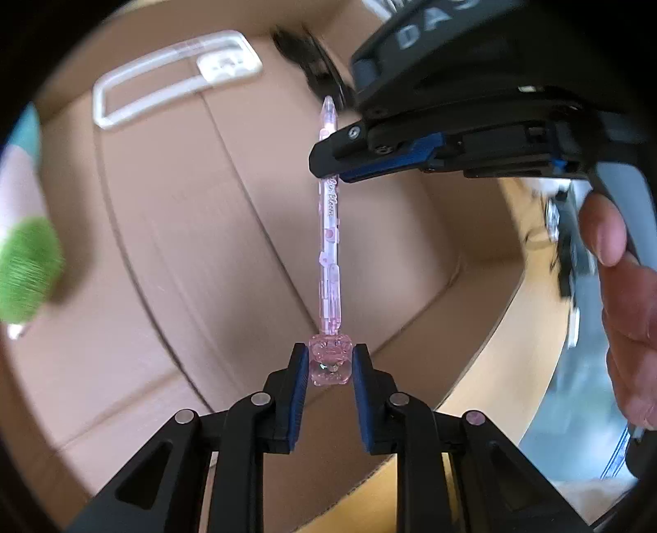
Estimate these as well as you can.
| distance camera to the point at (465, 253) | 9.3 inches. |
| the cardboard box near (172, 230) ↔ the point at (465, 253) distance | 10.7 inches. |
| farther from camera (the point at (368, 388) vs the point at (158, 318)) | The point at (158, 318). |
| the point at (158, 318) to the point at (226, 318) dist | 2.2 inches. |
